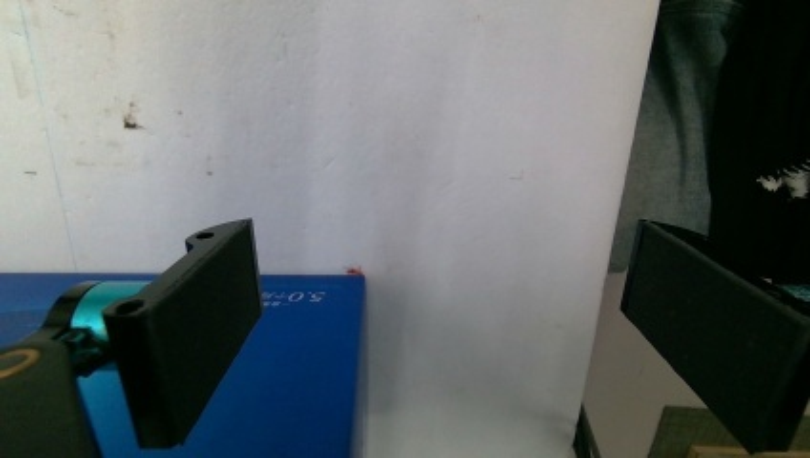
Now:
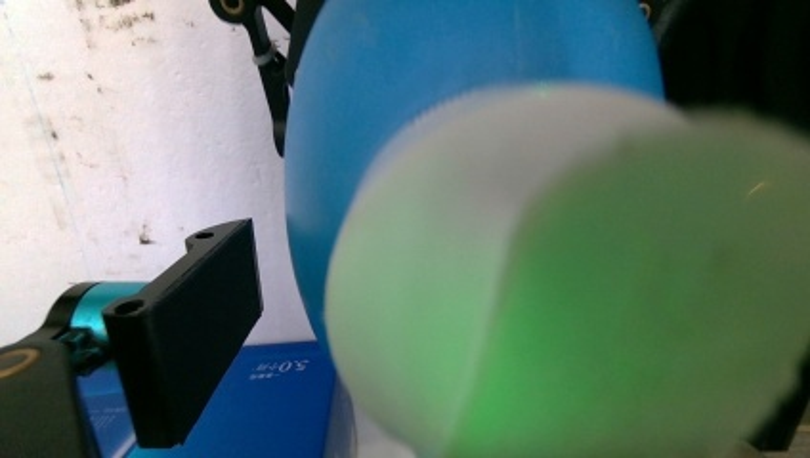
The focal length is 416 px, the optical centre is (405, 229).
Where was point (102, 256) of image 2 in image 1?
[73, 140]
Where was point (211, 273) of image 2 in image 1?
on the gripper
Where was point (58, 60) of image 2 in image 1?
out of view
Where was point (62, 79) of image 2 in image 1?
out of view
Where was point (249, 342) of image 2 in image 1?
hidden
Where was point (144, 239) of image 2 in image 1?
[129, 122]
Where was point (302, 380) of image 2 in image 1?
[318, 313]
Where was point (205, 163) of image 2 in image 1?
[219, 27]
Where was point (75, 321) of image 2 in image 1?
on the gripper
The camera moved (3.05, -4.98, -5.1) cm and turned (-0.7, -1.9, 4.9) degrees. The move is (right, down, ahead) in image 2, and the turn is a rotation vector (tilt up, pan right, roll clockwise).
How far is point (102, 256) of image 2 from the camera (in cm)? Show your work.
Match in image 1: (73, 140)
Lens distortion: small
Corrected for the turn = (73, 140) rotated by (0.7, 1.9, -4.9) degrees = (88, 164)
Parallax in y = 164 − 256 = -92 px
Pixels from centre = 164 − 229 = -65 px
Depth = (focal length × move down − pixels from centre × move ahead) ÷ parallax = (416 × (-4.98) − (-65) × (-5.1)) ÷ (-92) = (-2071.68 − 331.5) ÷ (-92) = -2403.18 ÷ (-92) = 26.1 cm
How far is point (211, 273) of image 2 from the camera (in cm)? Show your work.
Match in image 1: it moves with the camera, so can't triangulate
Estimated depth ≈ 8.1 cm
